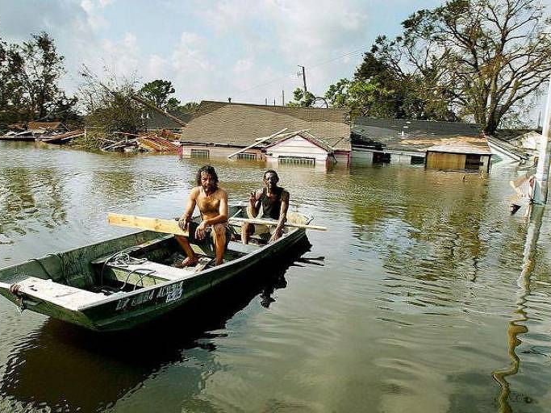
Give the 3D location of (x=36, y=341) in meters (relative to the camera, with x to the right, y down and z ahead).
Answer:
(-2.91, 1.65, 5.30)

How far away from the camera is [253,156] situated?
34143mm

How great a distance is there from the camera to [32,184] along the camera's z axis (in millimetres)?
17497

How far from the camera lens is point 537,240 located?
1121cm

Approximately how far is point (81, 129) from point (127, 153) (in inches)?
735

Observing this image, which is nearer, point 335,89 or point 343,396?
point 343,396

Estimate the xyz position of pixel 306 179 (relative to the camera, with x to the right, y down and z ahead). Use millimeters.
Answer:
(1660, -1428, 23030)

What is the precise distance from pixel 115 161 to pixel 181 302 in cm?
2533

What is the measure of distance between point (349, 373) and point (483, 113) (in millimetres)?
42939

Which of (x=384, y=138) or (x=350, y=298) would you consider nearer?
(x=350, y=298)

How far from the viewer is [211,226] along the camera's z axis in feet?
23.2

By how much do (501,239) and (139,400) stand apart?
32.6 ft

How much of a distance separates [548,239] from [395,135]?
2894cm

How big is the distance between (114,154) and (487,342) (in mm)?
33915

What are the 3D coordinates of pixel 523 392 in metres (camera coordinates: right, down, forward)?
(2.66, 2.00, 4.71)

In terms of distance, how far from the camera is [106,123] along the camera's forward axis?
4140 centimetres

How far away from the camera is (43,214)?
12.1 meters

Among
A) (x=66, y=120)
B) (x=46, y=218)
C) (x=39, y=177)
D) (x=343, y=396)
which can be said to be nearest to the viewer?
(x=343, y=396)

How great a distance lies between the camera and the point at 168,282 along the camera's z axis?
529 cm

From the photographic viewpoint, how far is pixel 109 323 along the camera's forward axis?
4.80 metres

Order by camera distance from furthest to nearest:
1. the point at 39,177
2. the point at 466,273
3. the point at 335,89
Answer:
the point at 335,89
the point at 39,177
the point at 466,273

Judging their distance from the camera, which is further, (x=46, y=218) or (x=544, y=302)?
(x=46, y=218)

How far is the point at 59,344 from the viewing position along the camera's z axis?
5263mm
